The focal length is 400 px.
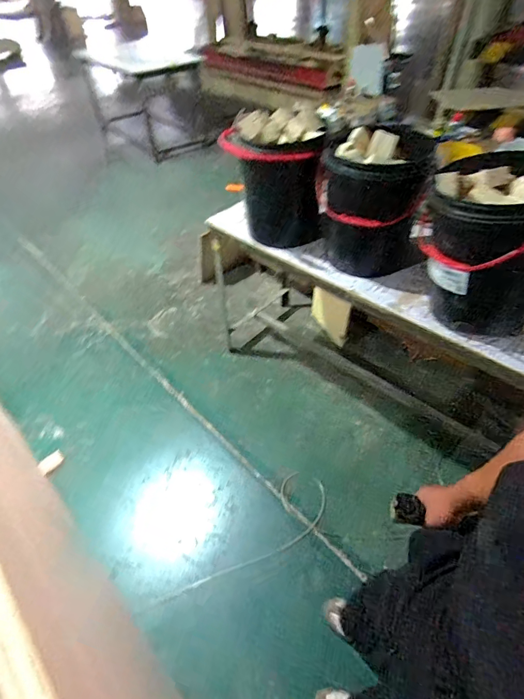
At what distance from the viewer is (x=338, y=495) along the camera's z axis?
1.691 metres

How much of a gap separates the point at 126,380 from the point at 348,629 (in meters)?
1.613

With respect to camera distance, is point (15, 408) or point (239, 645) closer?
point (239, 645)

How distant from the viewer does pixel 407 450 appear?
180.4 centimetres

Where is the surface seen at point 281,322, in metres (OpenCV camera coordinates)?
(0.114, -0.159, 2.325)

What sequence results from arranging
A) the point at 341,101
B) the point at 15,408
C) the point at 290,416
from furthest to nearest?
the point at 341,101 → the point at 15,408 → the point at 290,416

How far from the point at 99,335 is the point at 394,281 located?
1801 millimetres

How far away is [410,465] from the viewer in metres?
1.760

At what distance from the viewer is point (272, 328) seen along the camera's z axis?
2.331 meters

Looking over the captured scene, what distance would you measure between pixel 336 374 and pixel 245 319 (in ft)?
2.065

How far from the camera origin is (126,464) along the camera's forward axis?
188.9 cm

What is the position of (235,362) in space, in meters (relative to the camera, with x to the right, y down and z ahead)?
(-0.157, 0.075, 2.338)

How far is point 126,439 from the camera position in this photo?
201.4cm

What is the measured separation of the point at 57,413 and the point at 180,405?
0.707 metres

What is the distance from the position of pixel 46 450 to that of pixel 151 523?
67.1cm

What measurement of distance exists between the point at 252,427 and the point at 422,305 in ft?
3.266

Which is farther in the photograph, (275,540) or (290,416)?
(290,416)

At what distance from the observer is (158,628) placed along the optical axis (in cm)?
130.7

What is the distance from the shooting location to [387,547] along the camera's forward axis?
1543 mm

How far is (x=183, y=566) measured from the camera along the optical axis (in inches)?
58.45

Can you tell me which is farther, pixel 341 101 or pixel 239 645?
pixel 341 101

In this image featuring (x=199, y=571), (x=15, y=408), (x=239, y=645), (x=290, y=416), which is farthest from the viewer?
(x=15, y=408)

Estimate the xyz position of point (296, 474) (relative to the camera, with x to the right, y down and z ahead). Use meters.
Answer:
(0.154, 0.555, 1.752)
